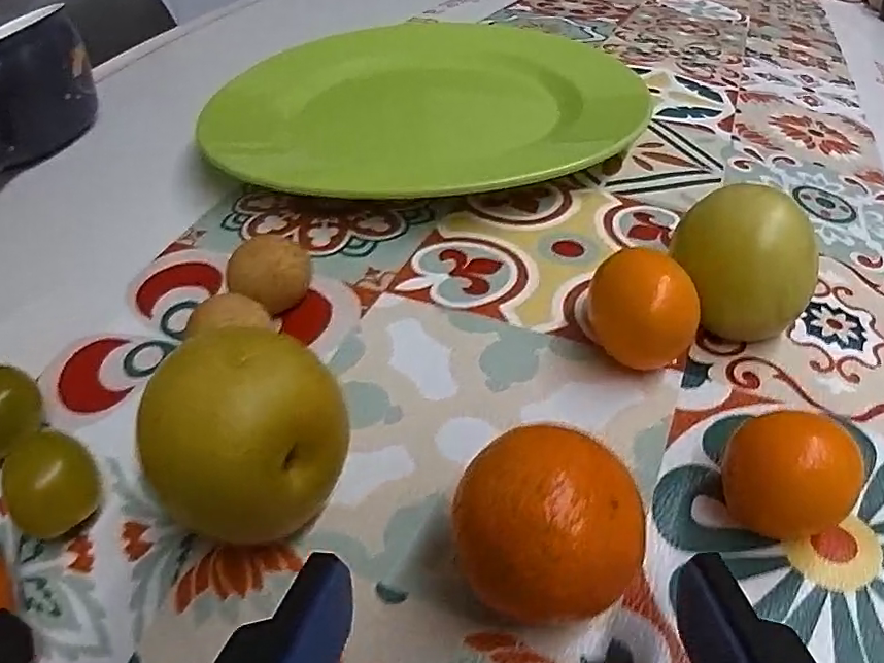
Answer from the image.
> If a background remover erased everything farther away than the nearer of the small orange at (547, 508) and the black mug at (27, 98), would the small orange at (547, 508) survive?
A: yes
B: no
A
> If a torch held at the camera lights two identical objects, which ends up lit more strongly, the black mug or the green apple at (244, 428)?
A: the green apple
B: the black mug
A
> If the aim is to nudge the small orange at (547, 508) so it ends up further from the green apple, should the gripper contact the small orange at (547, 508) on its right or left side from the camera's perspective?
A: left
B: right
A
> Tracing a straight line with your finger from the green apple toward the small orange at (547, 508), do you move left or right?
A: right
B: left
A
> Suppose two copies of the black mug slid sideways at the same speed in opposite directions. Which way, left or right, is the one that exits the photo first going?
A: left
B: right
A
